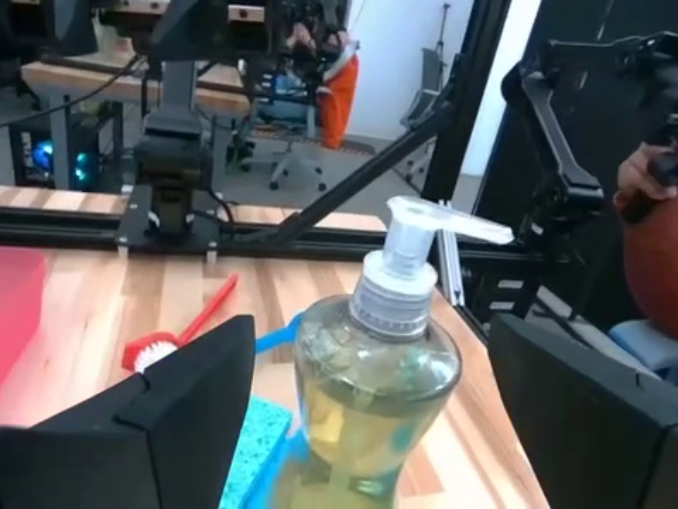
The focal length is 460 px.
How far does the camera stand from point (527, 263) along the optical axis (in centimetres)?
75.6

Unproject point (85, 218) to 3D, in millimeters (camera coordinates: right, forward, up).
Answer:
(-331, 589, 47)

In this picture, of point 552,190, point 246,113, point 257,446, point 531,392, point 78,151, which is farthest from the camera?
point 78,151

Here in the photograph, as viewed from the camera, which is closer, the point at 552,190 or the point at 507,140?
the point at 552,190

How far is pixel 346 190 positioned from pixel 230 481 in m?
0.41

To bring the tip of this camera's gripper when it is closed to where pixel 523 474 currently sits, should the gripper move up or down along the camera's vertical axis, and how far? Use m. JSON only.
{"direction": "down", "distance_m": 0.161}

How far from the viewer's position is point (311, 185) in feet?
11.14

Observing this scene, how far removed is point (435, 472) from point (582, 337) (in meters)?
2.25

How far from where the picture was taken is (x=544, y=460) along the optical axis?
8.5cm

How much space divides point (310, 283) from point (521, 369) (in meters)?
0.50

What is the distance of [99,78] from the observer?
1523 mm

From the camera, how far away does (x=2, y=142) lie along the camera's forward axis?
295.5 centimetres

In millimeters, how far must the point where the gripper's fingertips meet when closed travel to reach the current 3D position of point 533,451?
40

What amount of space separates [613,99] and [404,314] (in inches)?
100.89

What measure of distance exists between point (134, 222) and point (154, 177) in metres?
0.09

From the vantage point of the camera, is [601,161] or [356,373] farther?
[601,161]

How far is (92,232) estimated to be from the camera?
563 mm

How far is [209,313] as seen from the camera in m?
0.48

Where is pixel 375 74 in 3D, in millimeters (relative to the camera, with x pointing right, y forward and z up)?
(316, 4053, 1593)

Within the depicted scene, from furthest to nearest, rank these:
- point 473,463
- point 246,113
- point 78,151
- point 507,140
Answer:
point 507,140
point 78,151
point 246,113
point 473,463

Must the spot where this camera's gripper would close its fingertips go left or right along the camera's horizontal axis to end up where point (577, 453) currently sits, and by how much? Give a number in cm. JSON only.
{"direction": "right", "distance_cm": 3.1}

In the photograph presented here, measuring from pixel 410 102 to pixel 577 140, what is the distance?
6.435ft

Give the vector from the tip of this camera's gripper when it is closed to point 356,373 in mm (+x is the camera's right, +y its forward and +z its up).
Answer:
(-3, 43, -20)

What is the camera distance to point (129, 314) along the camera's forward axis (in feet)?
1.52

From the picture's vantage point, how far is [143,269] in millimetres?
543

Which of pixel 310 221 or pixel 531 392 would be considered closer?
pixel 531 392

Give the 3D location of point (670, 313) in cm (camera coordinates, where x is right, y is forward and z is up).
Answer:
(48.9, 67.4, -8.7)
